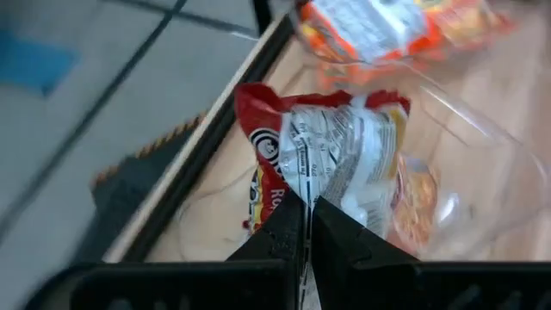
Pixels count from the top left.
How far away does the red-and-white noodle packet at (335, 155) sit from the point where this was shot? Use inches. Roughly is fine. roughly 4in
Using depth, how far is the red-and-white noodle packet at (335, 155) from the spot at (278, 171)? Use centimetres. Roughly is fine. roughly 2cm
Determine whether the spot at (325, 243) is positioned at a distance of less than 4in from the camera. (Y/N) Y
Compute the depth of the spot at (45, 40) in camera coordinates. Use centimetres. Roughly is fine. roughly 195cm
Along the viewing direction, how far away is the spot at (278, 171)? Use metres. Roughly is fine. roughly 0.11m
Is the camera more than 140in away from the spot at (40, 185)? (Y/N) N
